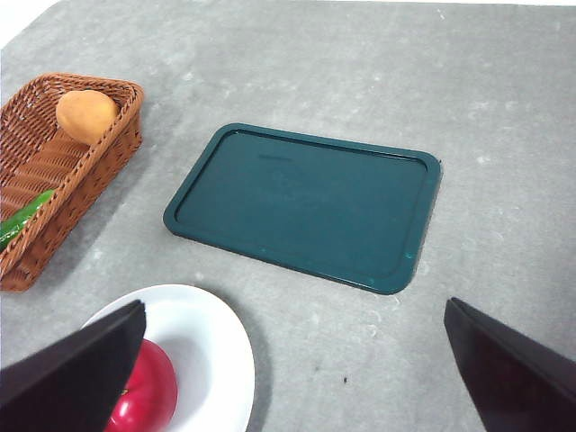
Question: I need the approach-axis distance from the fingertips to the tomato near (145, 409).
Answer: 11.3 cm.

Question: Could you estimate how far the tray near (333, 209) is from the fingertips of the gripper?
Answer: 29.4 cm.

Question: Which way is the tomato near (145, 409) from the fingertips, left or right, and how far?
Answer: 10.5 cm left.

